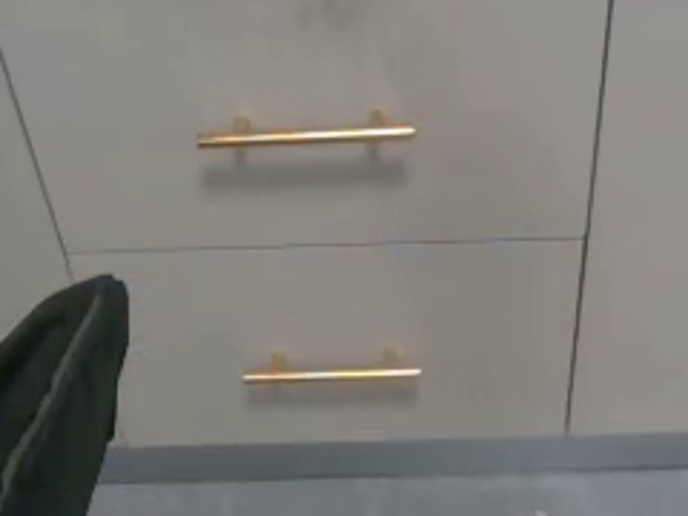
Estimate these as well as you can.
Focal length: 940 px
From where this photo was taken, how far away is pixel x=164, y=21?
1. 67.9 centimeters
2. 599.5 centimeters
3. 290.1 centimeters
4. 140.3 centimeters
1
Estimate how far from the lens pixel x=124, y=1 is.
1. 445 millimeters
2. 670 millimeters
2
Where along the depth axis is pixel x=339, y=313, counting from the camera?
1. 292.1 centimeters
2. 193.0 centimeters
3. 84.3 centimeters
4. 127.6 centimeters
3
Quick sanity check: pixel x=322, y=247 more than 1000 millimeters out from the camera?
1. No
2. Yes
1
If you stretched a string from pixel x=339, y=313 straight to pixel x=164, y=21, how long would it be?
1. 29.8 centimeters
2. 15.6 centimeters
1
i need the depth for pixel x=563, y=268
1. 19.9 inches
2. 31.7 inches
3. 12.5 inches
2
